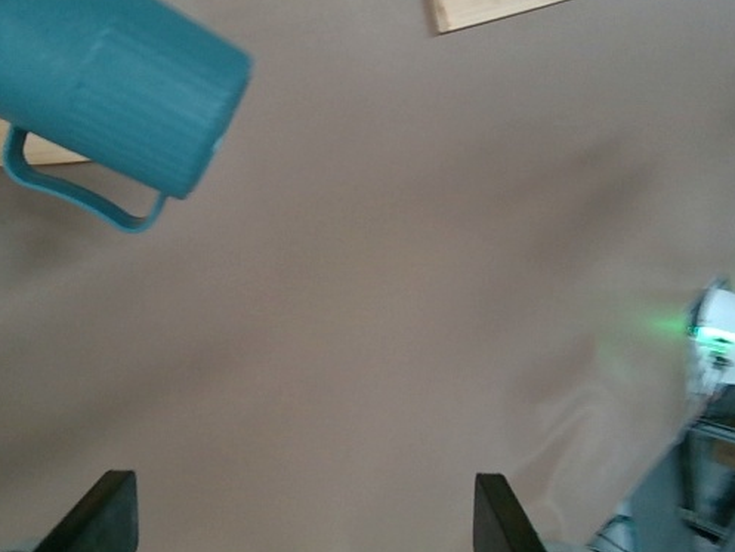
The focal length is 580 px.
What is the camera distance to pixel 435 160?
2.294 feet

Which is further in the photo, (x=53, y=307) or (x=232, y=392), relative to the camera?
(x=232, y=392)

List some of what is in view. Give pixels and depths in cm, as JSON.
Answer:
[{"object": "cup", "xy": [104, 77], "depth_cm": 22.0}]

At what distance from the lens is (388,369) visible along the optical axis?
0.693m

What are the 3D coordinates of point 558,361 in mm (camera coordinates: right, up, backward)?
(297, -134, -908)

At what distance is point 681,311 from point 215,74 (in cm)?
114.5

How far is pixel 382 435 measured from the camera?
69.9 centimetres

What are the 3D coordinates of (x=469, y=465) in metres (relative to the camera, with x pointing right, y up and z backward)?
(0.141, -0.263, -0.805)

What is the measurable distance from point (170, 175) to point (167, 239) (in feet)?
0.930

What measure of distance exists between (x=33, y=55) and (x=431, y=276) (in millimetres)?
552

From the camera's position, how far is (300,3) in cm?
56.4

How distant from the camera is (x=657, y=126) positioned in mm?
1011

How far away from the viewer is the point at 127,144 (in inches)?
9.25

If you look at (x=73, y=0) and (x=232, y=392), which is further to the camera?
(x=232, y=392)

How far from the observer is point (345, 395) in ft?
2.157

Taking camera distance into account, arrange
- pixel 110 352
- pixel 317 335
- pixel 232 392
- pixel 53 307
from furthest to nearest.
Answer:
pixel 317 335 > pixel 232 392 > pixel 110 352 > pixel 53 307

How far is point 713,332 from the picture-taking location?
115.9 centimetres

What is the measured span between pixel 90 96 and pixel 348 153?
41.3cm
